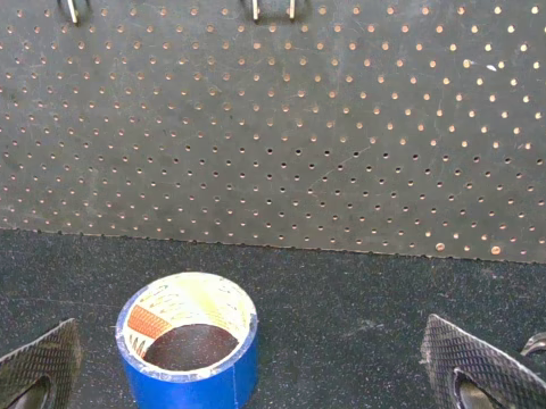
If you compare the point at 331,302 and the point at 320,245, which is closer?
the point at 331,302

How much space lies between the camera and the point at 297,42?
29.8cm

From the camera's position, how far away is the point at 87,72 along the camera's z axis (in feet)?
1.05

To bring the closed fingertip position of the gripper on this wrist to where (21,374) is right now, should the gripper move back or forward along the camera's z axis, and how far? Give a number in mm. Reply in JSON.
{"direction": "back", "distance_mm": 29}

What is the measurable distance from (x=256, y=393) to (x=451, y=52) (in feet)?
0.94

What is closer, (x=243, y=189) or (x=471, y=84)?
(x=471, y=84)

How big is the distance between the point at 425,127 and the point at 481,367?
27.5 centimetres

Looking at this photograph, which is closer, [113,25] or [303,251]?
[113,25]

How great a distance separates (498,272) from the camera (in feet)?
1.16

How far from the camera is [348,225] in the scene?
1.197 feet

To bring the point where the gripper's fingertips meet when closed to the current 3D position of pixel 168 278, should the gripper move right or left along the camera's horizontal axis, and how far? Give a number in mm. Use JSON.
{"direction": "left", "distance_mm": 70}

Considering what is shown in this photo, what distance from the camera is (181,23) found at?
0.30 m

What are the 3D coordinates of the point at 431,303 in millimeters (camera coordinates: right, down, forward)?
(132, 83, 318)

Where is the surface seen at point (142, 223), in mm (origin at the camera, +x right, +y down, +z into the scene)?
(-137, 20, 385)

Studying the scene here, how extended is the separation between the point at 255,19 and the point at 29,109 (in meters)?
0.23

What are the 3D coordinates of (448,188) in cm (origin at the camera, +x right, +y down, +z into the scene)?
(15.6, -1.5, 34.0)

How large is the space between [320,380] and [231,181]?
188 mm

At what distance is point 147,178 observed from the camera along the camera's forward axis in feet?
1.19

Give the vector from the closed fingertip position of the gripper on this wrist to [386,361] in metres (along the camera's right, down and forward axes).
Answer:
(0.086, 0.081, 0.169)

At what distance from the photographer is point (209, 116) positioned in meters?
0.33

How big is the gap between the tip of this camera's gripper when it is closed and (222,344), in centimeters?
19.7

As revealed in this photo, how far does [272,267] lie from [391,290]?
0.11m

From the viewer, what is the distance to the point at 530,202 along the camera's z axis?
340 mm

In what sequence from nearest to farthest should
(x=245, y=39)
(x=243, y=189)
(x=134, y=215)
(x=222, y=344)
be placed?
1. (x=222, y=344)
2. (x=245, y=39)
3. (x=243, y=189)
4. (x=134, y=215)

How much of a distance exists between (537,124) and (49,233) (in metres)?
0.48

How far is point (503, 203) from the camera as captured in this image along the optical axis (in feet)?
1.12

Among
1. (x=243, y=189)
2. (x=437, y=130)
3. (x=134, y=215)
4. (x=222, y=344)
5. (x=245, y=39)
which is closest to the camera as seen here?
(x=222, y=344)
